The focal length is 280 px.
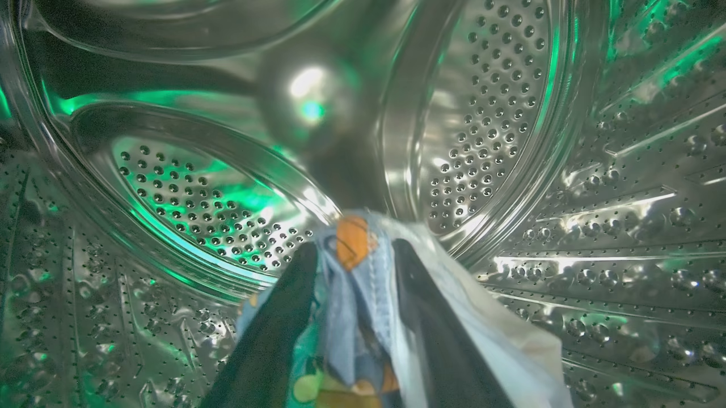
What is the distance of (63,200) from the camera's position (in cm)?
26.1

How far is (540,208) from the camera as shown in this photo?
1.021 ft

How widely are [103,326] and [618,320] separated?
1.413ft

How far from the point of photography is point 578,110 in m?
0.272

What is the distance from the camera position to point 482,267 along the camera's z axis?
0.347 meters

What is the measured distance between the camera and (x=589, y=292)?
22.9 cm

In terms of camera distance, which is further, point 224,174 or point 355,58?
point 224,174

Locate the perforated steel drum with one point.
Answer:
[488,113]

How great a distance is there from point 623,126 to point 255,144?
331 millimetres

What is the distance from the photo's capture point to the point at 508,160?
32.1cm

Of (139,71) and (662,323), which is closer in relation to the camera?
(662,323)

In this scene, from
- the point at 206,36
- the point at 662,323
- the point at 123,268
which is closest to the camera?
the point at 662,323

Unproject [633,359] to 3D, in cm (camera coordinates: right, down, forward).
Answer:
(19.1, 11.6, 18.1)

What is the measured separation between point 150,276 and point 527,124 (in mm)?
450

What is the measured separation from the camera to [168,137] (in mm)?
280

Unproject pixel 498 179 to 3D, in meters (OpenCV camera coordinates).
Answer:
(0.164, -0.018, 0.330)

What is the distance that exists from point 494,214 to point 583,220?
97 mm

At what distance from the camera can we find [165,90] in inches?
9.87
